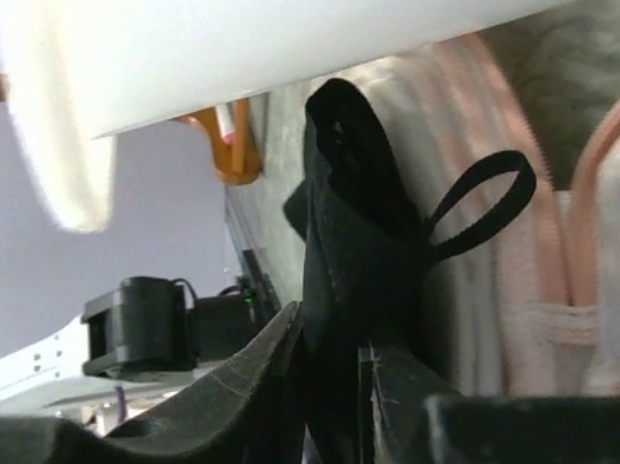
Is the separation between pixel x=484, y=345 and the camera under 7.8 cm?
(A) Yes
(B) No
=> B
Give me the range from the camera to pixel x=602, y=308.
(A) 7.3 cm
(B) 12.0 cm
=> B
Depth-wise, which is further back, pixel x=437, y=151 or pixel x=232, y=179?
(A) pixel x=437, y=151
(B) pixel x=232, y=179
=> B
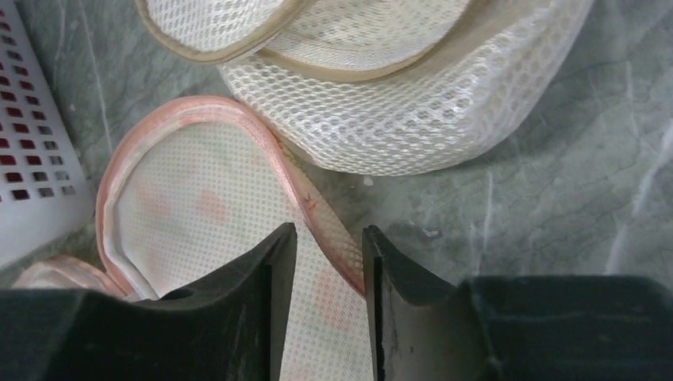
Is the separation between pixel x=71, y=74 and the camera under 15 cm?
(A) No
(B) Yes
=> A
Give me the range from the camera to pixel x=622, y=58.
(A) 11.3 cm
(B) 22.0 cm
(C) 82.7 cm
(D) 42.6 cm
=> A
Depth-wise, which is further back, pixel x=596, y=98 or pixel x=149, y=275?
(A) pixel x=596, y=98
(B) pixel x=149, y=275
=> B
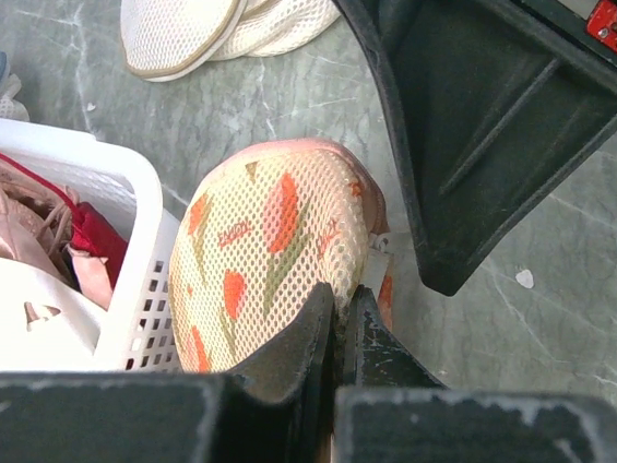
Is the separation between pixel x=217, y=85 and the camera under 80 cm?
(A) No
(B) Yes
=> B
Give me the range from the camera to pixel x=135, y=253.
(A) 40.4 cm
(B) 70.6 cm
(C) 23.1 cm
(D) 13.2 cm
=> C
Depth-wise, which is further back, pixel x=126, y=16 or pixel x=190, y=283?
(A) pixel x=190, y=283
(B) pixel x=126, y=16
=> B
